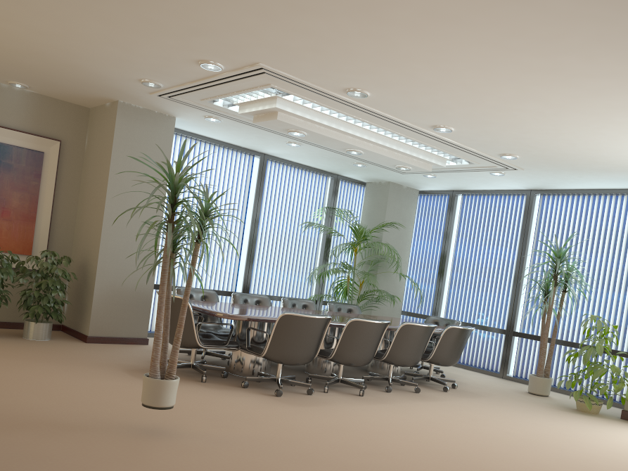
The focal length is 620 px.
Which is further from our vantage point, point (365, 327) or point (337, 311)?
point (337, 311)

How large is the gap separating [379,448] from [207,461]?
1459 mm

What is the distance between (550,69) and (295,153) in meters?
5.35

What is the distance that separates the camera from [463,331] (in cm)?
774

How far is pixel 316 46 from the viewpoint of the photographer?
5.04 m

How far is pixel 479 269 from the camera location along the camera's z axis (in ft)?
34.6

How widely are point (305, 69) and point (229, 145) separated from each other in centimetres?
421

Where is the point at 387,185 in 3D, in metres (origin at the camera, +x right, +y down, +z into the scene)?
(1.30, -0.87, 11.14)

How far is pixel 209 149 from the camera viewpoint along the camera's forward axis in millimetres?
9626

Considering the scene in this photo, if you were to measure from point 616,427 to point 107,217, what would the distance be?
6565 mm

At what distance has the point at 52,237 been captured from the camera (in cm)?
828

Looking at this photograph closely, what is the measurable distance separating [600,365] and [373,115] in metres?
4.18

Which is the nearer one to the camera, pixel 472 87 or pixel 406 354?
pixel 472 87

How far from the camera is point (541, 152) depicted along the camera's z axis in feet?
24.3

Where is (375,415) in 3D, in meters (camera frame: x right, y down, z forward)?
(0.59, 1.72, 5.82)

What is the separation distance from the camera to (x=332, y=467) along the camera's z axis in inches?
159

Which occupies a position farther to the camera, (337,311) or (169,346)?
(337,311)

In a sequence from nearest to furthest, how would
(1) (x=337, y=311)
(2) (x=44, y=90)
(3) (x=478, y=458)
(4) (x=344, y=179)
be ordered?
(3) (x=478, y=458), (2) (x=44, y=90), (1) (x=337, y=311), (4) (x=344, y=179)

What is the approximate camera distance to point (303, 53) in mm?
5251

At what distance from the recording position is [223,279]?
9.85 meters

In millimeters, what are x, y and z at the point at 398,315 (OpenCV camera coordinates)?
(1567, 1482, 11423)

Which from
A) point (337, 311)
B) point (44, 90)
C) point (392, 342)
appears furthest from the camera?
point (337, 311)

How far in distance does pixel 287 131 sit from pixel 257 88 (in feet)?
3.33
